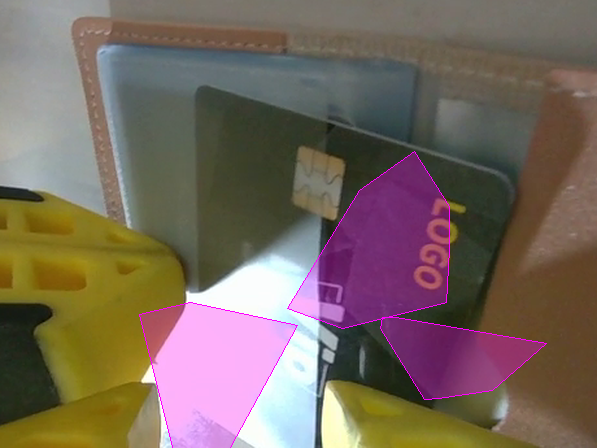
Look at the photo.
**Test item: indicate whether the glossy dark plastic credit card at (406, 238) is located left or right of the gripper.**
Right

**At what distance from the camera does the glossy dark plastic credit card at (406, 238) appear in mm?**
Roughly 77 millimetres

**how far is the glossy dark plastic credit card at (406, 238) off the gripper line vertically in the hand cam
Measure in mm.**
Up: 36 millimetres

